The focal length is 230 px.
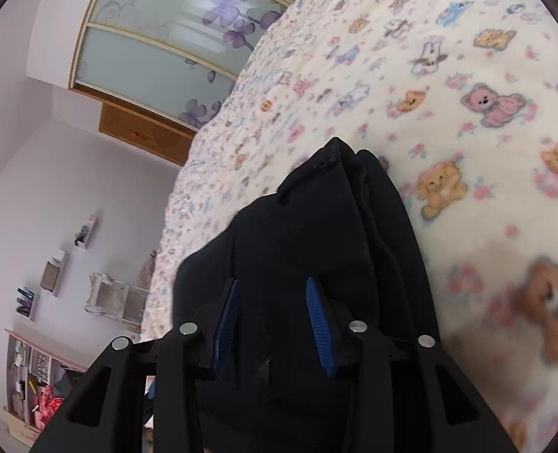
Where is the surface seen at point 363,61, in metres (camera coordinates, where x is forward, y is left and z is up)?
(0.180, -0.086, 0.166)

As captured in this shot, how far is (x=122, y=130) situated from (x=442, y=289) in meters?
3.700

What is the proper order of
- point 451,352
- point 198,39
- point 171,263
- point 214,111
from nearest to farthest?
point 451,352 < point 171,263 < point 198,39 < point 214,111

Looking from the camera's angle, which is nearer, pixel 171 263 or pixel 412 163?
pixel 412 163

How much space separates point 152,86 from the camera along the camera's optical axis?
1.723 metres

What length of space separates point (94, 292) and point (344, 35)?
2.415 m

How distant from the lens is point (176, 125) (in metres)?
2.111

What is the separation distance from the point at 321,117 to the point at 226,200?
0.798 ft

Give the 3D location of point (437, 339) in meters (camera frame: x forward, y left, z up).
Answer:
(0.072, -0.066, -0.046)

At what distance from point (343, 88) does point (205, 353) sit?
0.781ft

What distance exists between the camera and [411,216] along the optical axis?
0.106m

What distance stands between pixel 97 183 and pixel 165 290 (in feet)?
8.767

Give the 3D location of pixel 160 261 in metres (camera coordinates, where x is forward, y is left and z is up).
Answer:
(0.788, 0.445, -0.133)

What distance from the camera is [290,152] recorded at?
0.803 feet

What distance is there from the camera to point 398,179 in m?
0.119

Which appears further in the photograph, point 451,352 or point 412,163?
point 412,163

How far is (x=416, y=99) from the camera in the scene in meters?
0.119

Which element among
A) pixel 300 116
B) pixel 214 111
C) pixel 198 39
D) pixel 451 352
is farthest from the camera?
pixel 214 111

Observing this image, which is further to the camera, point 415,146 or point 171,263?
point 171,263

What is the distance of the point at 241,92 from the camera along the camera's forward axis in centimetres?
81.4

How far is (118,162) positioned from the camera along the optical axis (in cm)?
263.5

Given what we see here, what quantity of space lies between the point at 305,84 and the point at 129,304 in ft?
7.599

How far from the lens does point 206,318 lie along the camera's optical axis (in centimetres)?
8.3
